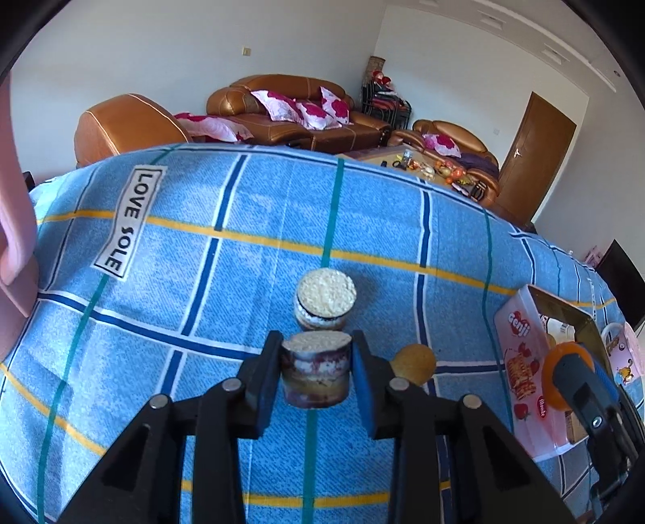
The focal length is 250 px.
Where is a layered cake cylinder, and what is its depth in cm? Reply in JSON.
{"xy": [315, 373], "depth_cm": 9.8}
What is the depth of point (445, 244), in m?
0.188
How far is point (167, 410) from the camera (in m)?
0.063
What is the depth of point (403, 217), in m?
0.185
